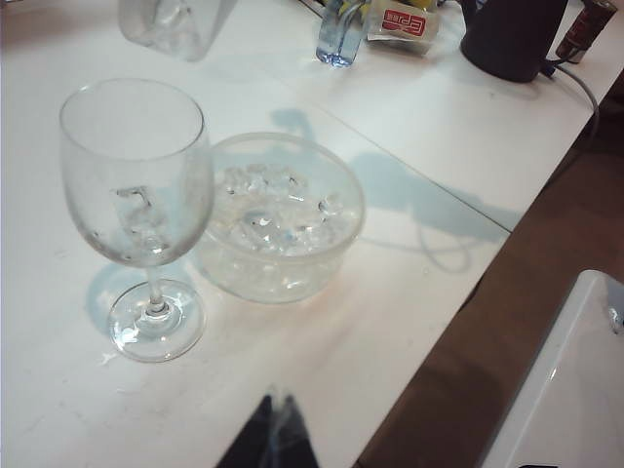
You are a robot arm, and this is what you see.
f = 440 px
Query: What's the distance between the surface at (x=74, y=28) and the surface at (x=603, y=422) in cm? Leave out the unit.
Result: 75.5
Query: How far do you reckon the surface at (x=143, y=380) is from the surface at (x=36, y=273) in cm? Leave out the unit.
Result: 13.2
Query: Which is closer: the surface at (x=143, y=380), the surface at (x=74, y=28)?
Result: surface at (x=143, y=380)
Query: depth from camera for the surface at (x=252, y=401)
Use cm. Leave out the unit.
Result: 33.6
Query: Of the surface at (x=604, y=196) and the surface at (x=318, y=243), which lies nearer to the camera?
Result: surface at (x=318, y=243)
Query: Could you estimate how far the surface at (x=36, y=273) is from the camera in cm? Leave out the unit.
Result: 36.4
